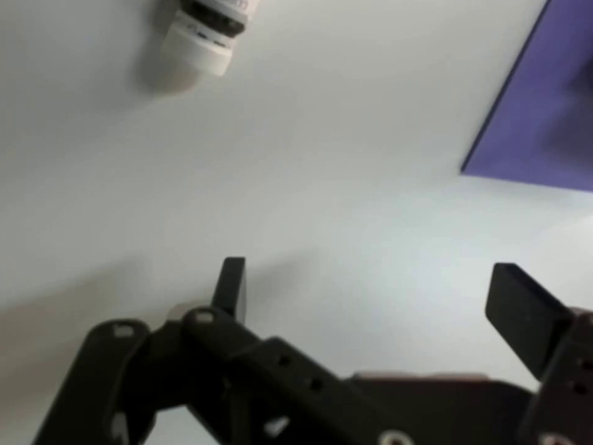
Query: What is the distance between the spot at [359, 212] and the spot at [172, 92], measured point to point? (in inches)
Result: 4.5
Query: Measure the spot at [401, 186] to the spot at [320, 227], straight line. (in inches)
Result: 1.9
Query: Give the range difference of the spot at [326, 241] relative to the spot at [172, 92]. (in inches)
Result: 2.8
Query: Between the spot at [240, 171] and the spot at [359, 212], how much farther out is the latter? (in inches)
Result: 1.5
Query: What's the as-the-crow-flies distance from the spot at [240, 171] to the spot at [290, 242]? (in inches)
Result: 2.0
